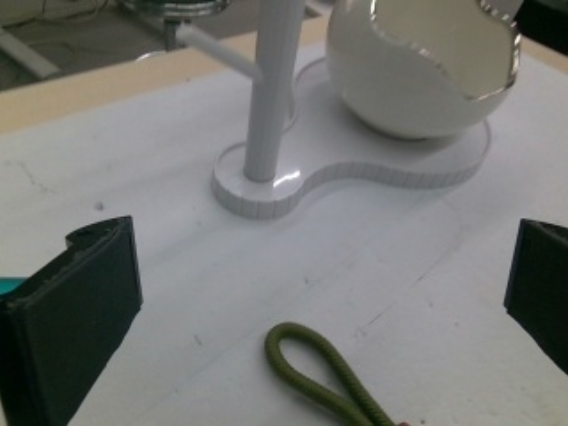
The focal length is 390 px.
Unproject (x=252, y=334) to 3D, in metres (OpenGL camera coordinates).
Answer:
(-0.015, -0.059, -0.188)

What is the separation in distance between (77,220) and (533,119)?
402 mm

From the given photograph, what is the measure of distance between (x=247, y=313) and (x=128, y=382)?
0.201ft

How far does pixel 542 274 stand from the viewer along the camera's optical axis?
72 mm

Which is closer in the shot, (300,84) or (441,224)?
(441,224)

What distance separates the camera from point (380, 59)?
0.755 feet

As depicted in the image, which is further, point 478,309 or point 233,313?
point 478,309

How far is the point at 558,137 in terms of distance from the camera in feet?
1.168

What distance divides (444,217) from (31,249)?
25.0 centimetres

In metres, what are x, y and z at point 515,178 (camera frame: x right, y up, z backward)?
(0.184, 0.027, -0.304)

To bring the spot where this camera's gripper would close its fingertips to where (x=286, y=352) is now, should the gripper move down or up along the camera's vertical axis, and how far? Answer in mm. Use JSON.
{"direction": "down", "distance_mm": 59}

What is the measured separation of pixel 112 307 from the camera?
76 millimetres

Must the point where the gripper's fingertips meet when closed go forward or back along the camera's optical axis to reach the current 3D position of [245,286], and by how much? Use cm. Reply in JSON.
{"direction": "forward", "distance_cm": 9.1}

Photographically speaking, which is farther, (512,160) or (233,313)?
(512,160)

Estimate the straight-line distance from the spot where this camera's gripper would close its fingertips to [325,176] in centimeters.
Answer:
15.4

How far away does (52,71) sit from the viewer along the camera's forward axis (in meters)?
1.271

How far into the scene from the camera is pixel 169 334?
0.596 feet

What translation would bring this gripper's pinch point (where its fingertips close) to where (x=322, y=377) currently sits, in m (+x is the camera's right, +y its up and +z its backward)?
(0.008, -0.069, -0.066)

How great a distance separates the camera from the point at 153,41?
5.322ft

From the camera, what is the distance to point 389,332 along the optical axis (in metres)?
0.200

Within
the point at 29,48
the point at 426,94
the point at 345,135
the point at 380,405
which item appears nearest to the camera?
the point at 380,405

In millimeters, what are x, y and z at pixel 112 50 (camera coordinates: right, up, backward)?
(-685, 650, -1533)

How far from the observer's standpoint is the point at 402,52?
0.222 m

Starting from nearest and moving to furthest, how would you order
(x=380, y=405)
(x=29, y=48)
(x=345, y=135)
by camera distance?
(x=380, y=405) → (x=345, y=135) → (x=29, y=48)

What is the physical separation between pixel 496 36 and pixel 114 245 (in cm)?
30.8

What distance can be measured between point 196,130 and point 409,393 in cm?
21.7

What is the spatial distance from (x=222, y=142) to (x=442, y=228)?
6.43 inches
